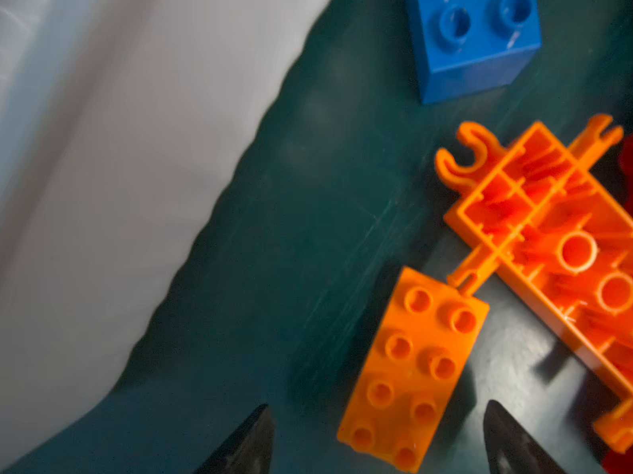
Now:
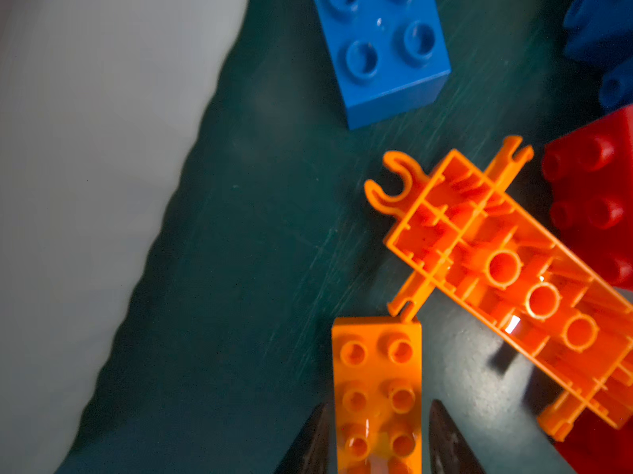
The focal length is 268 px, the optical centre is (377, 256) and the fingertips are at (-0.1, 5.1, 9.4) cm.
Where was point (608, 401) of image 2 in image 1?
out of view
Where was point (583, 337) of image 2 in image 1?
out of view
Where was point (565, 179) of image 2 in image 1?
out of view
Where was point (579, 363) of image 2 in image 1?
out of view
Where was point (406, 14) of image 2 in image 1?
out of view
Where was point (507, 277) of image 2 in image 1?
[580, 262]
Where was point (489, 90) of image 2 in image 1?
[570, 76]
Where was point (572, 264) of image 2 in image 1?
out of view
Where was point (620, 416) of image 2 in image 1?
out of view
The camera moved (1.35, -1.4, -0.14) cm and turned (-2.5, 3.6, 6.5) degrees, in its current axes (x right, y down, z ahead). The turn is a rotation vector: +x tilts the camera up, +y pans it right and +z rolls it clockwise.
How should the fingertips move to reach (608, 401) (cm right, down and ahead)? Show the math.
In image 1: out of view, so can't triangulate
Depth by eye ≈ 9.2 cm
Right of the camera ≈ 7.9 cm
Down from the camera ≈ 4.6 cm
Offset = (right, down, depth) - fingertips = (7.9, 4.6, 9.2) - (-0.1, 5.1, 9.4) = (8.0, -0.5, -0.2) cm
Between the fingers? no
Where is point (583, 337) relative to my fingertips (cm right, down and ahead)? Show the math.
In image 1: out of view, so can't triangulate
Depth by eye ≈ 8.5 cm
Right of the camera ≈ 6.6 cm
Down from the camera ≈ 2.4 cm
Offset = (right, down, depth) - fingertips = (6.6, 2.4, 8.5) - (-0.1, 5.1, 9.4) = (6.7, -2.7, -0.9) cm
Between the fingers? no
